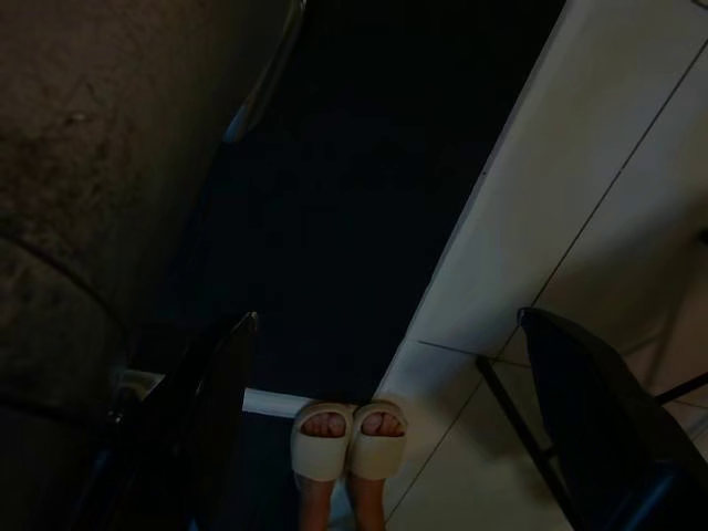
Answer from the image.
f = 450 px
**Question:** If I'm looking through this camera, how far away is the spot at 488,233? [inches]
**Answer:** It's about 24.9 in away.

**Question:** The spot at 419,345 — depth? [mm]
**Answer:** Roughly 724 mm from the viewpoint.

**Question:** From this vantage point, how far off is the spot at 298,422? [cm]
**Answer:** It's 75.9 cm away.

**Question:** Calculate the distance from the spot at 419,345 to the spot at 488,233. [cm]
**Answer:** Somewhere around 21.4 cm.

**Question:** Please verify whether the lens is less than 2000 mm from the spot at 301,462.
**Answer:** Yes.

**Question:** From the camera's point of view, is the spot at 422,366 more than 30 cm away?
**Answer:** Yes.

